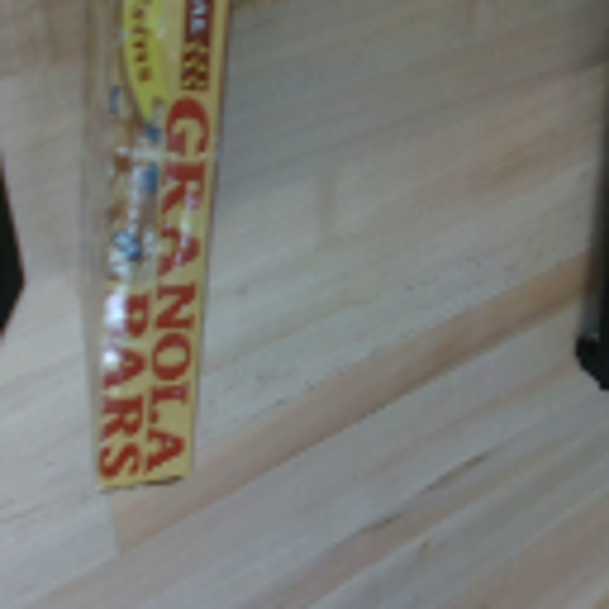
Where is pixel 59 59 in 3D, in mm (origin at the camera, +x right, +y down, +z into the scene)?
(-119, -88, 287)

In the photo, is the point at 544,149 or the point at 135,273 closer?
the point at 135,273

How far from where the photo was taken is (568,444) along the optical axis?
53.8 centimetres

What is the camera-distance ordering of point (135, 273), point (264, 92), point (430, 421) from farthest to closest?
point (430, 421) → point (264, 92) → point (135, 273)

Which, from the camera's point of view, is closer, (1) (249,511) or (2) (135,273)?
(2) (135,273)

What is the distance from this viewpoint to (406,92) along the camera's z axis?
36.7 cm

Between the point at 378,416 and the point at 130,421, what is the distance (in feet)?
0.813

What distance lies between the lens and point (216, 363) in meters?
0.367

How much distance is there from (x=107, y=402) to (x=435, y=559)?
37.1 centimetres

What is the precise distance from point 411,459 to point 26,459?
0.892 feet

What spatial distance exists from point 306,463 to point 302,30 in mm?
219

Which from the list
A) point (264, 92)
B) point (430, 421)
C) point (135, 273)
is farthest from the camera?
point (430, 421)

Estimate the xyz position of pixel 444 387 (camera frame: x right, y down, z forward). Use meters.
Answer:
(0.107, 0.049, 0.453)

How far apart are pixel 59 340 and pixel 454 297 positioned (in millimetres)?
266

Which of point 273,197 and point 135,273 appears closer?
point 135,273

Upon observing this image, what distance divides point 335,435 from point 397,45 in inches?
7.95

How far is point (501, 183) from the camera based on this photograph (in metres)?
0.418

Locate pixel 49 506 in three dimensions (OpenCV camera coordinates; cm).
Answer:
(-15.2, 9.1, 35.2)

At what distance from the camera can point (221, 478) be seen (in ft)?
1.291

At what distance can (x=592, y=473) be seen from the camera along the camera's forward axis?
56.7 cm

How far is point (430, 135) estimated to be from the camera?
1.256ft

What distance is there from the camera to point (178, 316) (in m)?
0.215

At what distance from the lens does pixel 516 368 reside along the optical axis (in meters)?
0.480
